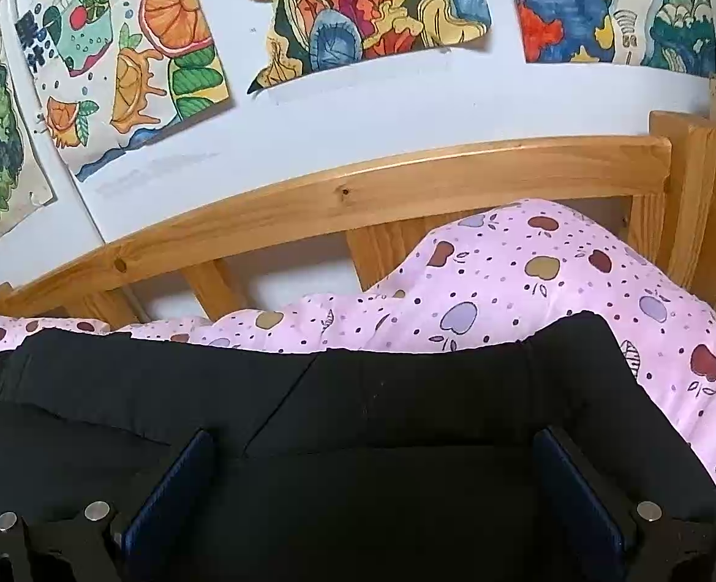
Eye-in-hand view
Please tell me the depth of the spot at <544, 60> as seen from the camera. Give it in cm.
About 27.4cm from the camera.
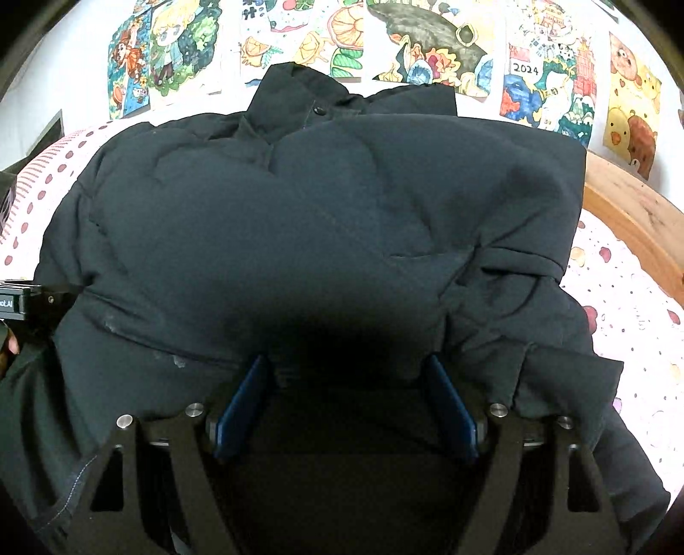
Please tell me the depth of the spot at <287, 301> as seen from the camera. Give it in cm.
About 10.8cm from the camera.
